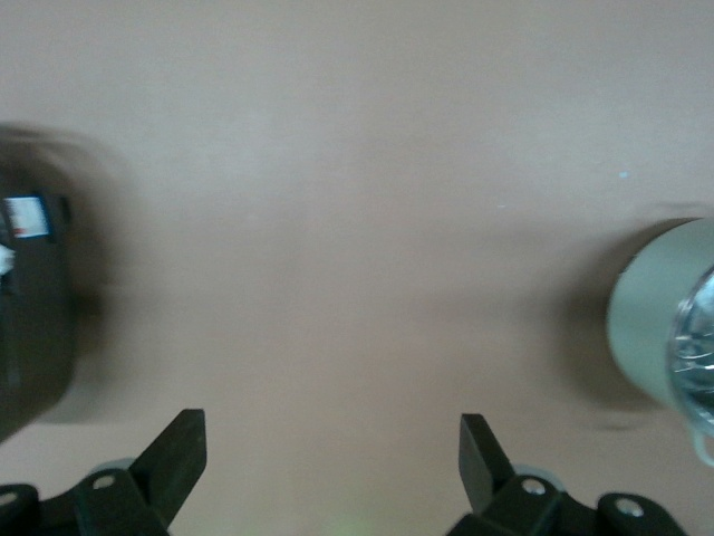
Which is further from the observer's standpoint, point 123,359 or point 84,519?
point 123,359

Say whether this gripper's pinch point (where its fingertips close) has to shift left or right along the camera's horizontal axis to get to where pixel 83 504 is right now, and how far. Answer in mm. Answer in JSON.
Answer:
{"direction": "left", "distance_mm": 52}

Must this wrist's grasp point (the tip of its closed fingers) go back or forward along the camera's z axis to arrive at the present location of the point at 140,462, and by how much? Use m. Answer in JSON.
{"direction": "back", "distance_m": 0.049}

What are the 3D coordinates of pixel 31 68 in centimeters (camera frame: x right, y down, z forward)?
(-41.2, -25.6, 53.8)

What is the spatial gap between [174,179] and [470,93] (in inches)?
15.38

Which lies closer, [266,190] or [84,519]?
[84,519]

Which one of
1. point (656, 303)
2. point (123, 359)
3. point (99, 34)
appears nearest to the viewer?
point (656, 303)

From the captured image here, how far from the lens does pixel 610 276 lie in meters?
0.567

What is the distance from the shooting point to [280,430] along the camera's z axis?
2.038ft

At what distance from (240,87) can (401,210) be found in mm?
253

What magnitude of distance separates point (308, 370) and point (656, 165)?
52.5cm

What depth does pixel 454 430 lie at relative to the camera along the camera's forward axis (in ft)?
2.008

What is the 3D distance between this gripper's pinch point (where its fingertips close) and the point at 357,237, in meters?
0.416

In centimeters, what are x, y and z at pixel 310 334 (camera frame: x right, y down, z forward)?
(-6.8, 8.4, 59.3)

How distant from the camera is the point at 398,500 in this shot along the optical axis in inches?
25.05

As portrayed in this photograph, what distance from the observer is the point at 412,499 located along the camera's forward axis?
2.084ft

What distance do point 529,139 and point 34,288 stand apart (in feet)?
2.003

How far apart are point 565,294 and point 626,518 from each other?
0.527 meters

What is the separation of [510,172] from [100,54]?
0.533 metres

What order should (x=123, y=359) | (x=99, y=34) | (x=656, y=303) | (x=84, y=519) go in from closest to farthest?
(x=84, y=519) → (x=656, y=303) → (x=99, y=34) → (x=123, y=359)

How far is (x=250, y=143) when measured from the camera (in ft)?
1.799

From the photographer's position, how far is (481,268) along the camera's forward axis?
569 millimetres

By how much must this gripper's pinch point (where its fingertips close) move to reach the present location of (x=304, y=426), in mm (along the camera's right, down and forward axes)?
(-71, 157, 455)

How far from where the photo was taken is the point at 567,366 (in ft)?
1.937

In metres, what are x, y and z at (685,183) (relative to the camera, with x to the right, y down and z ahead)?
(0.413, -0.113, 0.544)

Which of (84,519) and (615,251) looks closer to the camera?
(84,519)

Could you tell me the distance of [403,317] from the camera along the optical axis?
584 millimetres
